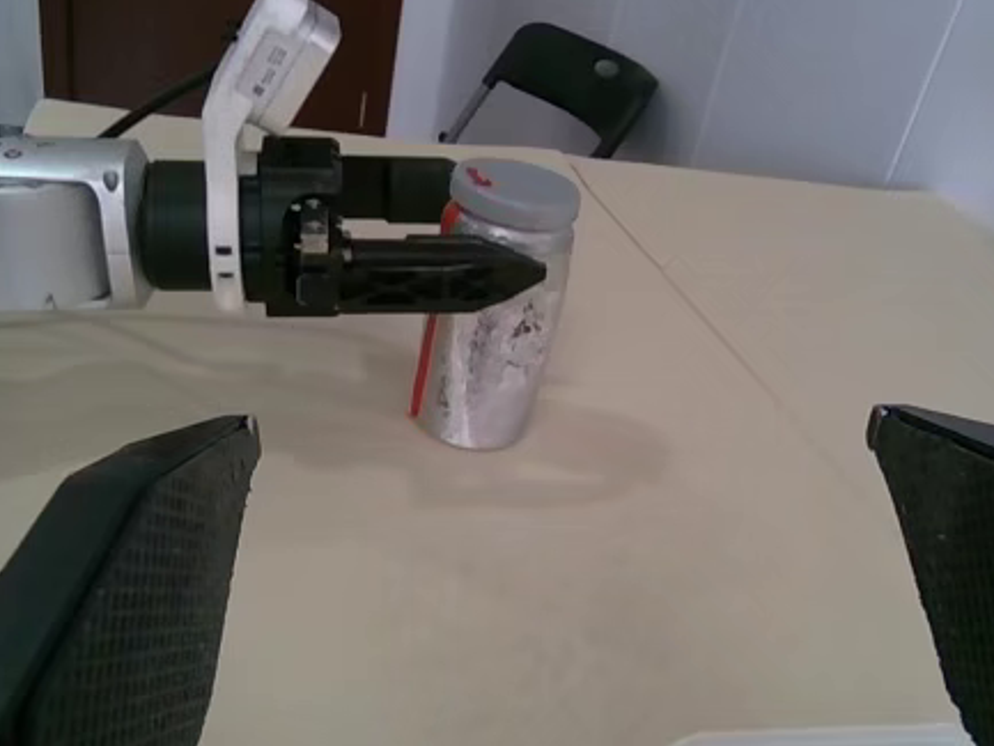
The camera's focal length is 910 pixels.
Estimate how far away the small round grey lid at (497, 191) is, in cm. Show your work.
Real size ≈ 4.8 cm
Endpoints: (451, 182), (577, 207)
Size in the image = √((577 − 451)² + (207 − 182)²) = 128 px
Depth = focal length × real size / size in the image = 910 × 4.8 / 128 = 34.1 cm
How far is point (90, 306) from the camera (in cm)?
31.0
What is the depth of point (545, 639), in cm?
30.3
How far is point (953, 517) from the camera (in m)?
0.09
